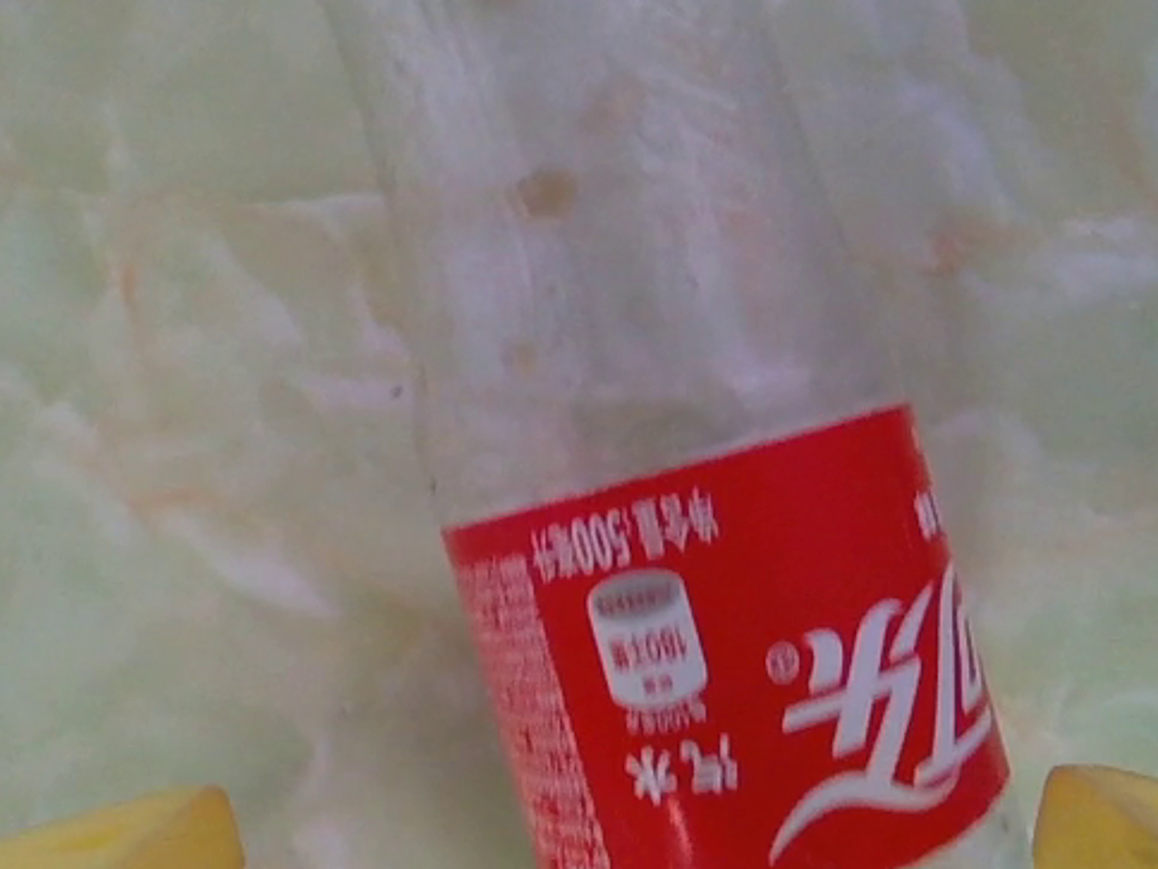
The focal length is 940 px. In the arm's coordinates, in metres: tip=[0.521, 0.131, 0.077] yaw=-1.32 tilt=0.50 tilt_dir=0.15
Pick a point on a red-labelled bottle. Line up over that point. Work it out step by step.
Red-labelled bottle: pixel (730, 671)
Where the gripper would land: (636, 821)
Error right in the image: about 0.009 m
Error up in the image: about 0.015 m
Image right, in the arm's axes = (cos(yaw), sin(yaw)) = (cos(-1.32), sin(-1.32)) = (0.248, -0.969)
Image up, in the arm's axes = (-sin(yaw), cos(yaw)) = (0.969, 0.248)
Move = error right * image right + error up * image up = 0.009 * (0.248, -0.969) + 0.015 * (0.969, 0.248) = (0.017, -0.005) m
Goal = tip + move = (0.521, 0.131) + (0.017, -0.005) = (0.538, 0.126) m
Length of the move = sqrt(0.017^2 + (-0.005)^2) = 0.018 m
Lined up already (within 0.02 m)? 0.018 < 0.02, so yes
